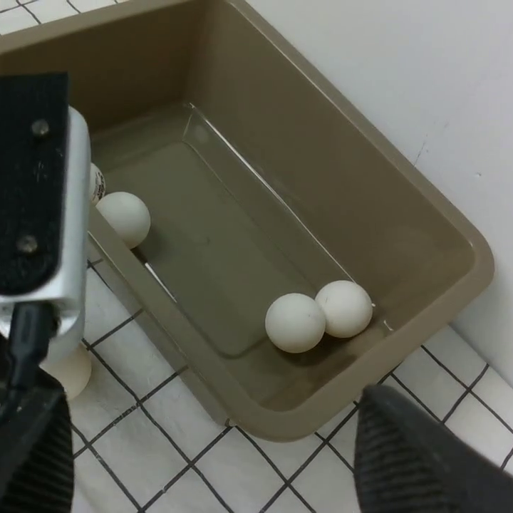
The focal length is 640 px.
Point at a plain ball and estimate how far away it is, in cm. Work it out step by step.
Pixel: (296, 321)
Endpoints: (281, 296), (308, 350)
Size in pixels = √((308 − 281)² + (350 − 296)²) = 60 px
Real size ≈ 3.9 cm
Distance = focal length × real size ÷ size in pixels = 640 × 3.9 ÷ 60 = 41.6 cm
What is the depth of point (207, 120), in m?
0.54
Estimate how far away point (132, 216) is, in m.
0.43
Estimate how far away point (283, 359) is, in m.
0.44
